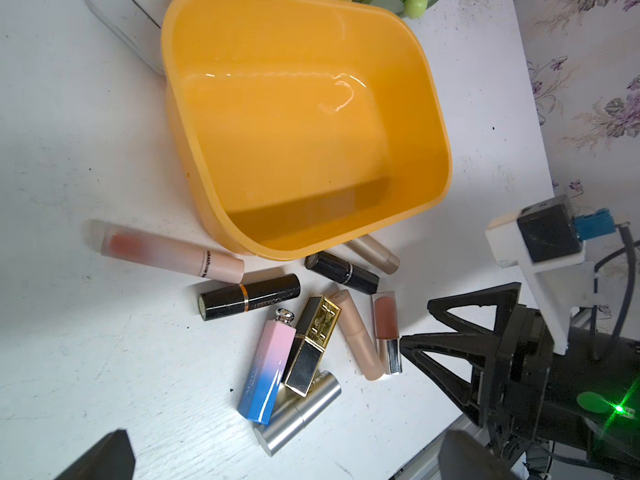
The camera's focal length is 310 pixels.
Using only one horizontal arrow key, which one, left or right, walks a crosshair from the pink gloss tube @ 158,251 onto the pale pink tube @ 351,324?
a. left
b. right
b
Which way does the pale pink tube @ 351,324 slide in the picture if it's pulled toward the pink gloss tube @ 158,251, left or right?
a. right
b. left
b
If a horizontal line sweeps up the photo from its bottom edge, which would it touch first, the pale pink tube @ 351,324 or the pink gloss tube @ 158,251?
a. the pale pink tube
b. the pink gloss tube
a
Reading the picture upward from its lower edge, which comes last, the pink gloss tube @ 158,251 or the pale pink tube @ 351,324?
a. the pink gloss tube
b. the pale pink tube
a
